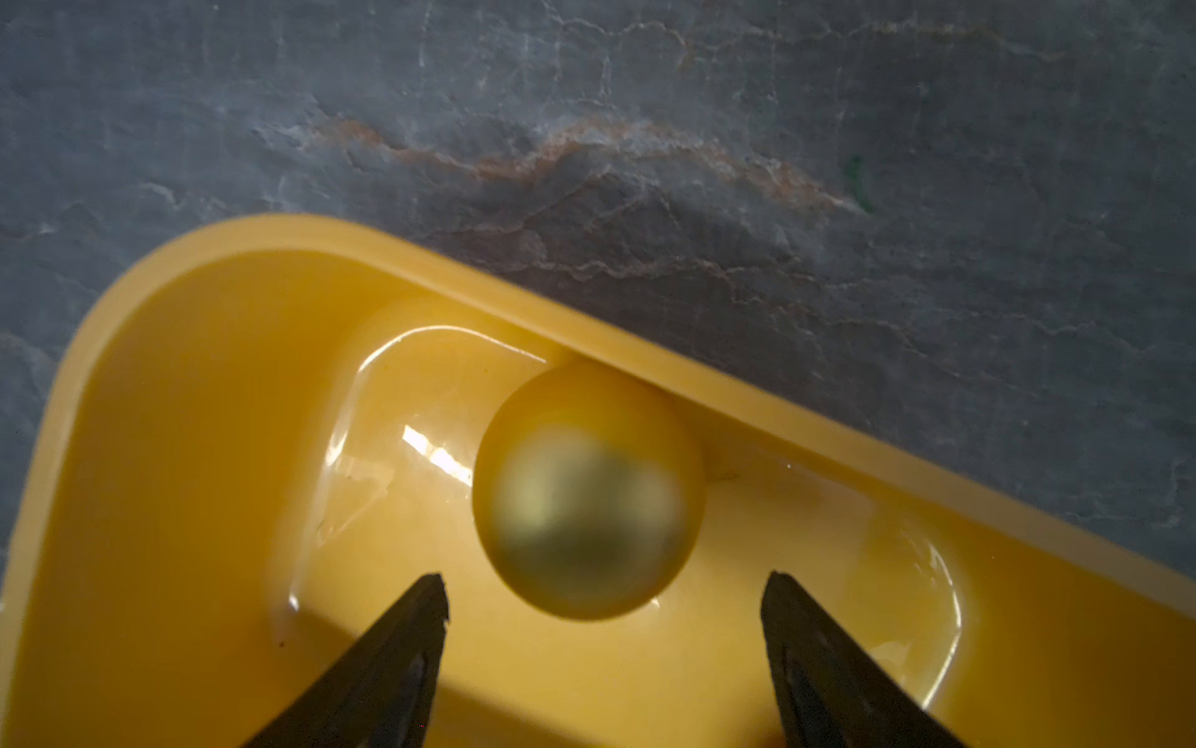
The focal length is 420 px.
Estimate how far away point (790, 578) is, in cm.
9.0
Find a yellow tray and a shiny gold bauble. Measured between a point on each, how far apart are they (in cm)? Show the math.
Yellow tray: pixel (288, 375), depth ≈ 11.6 cm
Shiny gold bauble: pixel (587, 471), depth ≈ 8.8 cm
Difference in the image plane ≈ 8.6 cm
Depth difference = 11.6 − 8.8 = 2.8 cm
Total distance = √(difference in the image plane² + depth difference²) = √(8.6² + 2.8²) = 9.0 cm
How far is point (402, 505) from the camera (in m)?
0.141
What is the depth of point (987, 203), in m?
0.128
